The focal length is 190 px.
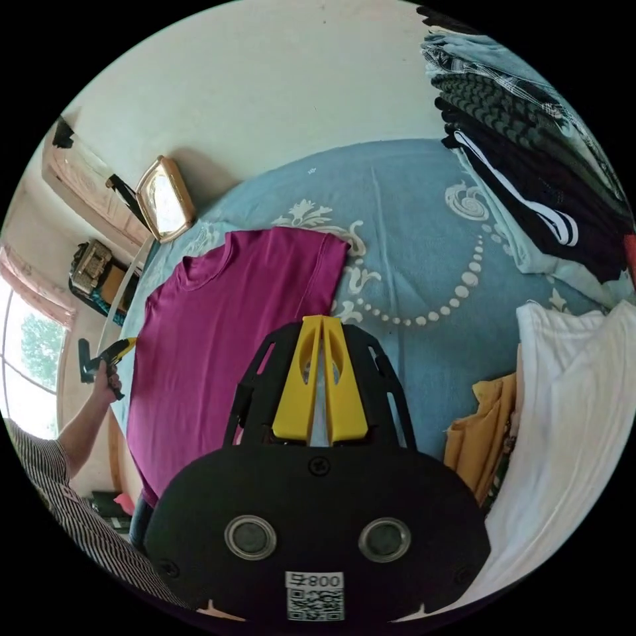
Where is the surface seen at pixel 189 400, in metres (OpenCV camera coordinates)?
(-0.231, 0.133, 0.265)

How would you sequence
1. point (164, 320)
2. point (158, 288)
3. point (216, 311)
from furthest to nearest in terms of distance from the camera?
point (158, 288) > point (164, 320) > point (216, 311)

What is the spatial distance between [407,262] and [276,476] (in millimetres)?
241

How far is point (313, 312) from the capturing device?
0.765 ft

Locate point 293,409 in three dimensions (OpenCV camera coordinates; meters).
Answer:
(-0.010, 0.032, 0.067)

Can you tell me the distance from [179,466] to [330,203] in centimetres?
56.8

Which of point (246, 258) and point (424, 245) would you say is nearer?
point (424, 245)

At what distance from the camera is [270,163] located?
1.645 ft

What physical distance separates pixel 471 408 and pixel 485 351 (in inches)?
2.30

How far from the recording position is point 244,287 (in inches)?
11.93

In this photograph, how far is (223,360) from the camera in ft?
0.86

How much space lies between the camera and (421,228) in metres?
0.22

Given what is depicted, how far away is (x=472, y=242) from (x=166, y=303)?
70.1 centimetres

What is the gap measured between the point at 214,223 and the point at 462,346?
0.69m

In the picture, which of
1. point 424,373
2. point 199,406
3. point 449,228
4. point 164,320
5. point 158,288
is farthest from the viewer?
point 158,288

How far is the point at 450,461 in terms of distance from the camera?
0.346 feet

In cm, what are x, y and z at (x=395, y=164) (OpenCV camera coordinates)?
(16.0, -34.0, 29.0)

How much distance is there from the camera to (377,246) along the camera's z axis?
9.26 inches

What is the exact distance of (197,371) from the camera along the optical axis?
27.9 cm

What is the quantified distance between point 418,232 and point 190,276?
1.710ft

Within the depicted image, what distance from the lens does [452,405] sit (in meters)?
0.14

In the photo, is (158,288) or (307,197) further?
(158,288)

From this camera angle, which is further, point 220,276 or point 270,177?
point 270,177
